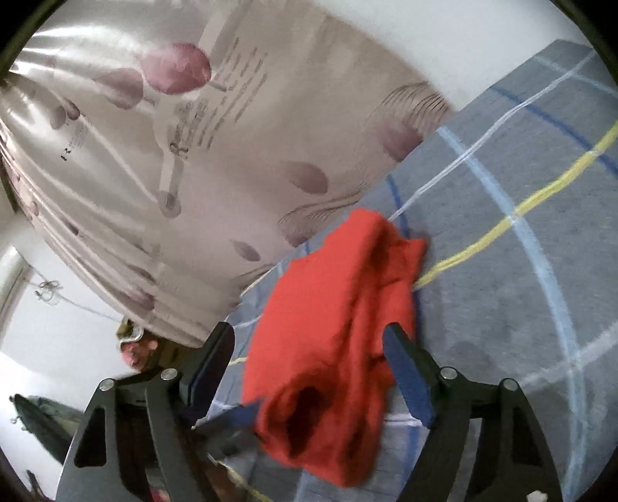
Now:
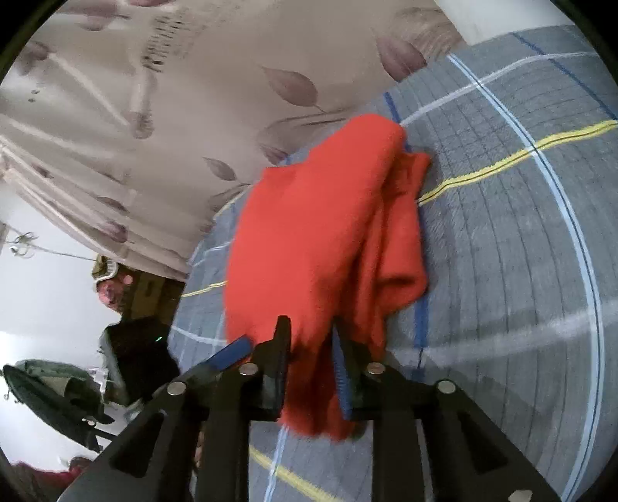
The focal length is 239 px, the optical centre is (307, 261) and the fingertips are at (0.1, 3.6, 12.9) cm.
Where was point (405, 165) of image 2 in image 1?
[400, 253]
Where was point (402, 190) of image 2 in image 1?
[397, 277]
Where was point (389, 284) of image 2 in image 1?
[383, 359]
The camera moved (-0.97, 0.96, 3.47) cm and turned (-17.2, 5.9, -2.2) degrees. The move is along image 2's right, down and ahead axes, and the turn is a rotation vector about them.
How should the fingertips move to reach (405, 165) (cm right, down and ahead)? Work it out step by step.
Match in image 1: (400, 253)
Lens distortion: too large to triangulate
Depth by eye ≈ 15.9 cm
Right of the camera ≈ 7.4 cm
Down from the camera ≈ -7.2 cm
From the fingertips = (right, down, depth) − fingertips = (7.4, -7.2, 15.9) − (0.1, 3.6, 12.9) = (7.3, -10.8, 3.0) cm
If I closed now, would that point be between the fingertips? no
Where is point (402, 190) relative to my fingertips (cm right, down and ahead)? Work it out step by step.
Match in image 1: (397, 277)
Lens distortion: too large to triangulate
Depth by eye ≈ 15.1 cm
Right of the camera ≈ 6.5 cm
Down from the camera ≈ -4.9 cm
From the fingertips = (right, down, depth) − fingertips = (6.5, -4.9, 15.1) − (0.1, 3.6, 12.9) = (6.4, -8.5, 2.2) cm
If I closed now, would that point be between the fingertips? no
